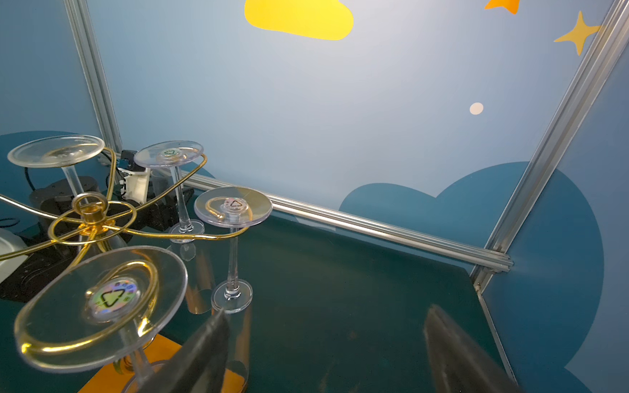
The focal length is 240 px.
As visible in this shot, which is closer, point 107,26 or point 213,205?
point 213,205

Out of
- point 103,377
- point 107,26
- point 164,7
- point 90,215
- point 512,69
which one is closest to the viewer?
point 90,215

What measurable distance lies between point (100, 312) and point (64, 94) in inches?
34.16

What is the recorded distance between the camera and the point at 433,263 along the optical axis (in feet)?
2.230

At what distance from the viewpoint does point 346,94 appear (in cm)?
57.2

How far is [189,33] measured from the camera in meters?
0.604

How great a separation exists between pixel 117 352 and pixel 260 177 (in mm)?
642

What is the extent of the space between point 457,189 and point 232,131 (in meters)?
0.631

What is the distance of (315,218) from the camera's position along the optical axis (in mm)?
714

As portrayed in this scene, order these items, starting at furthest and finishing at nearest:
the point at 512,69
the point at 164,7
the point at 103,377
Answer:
the point at 164,7 > the point at 512,69 > the point at 103,377

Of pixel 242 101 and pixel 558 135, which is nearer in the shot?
pixel 558 135

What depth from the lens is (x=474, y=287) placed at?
0.628 m

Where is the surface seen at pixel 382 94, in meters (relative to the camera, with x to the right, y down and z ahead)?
(0.160, -0.226, 0.550)

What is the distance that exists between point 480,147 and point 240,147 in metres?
0.630

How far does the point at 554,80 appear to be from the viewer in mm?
456

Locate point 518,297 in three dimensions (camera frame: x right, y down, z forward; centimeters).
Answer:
(46.7, 21.5, 55.2)

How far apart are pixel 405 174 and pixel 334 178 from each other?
0.191 meters

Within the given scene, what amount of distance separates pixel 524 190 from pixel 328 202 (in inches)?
18.89

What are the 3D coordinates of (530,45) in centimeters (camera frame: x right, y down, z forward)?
(42.3, -27.7, 44.1)

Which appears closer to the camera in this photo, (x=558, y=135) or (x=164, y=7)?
(x=558, y=135)

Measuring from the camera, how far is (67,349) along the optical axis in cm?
12.0

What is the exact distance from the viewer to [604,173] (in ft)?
1.282

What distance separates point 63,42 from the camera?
65.0cm
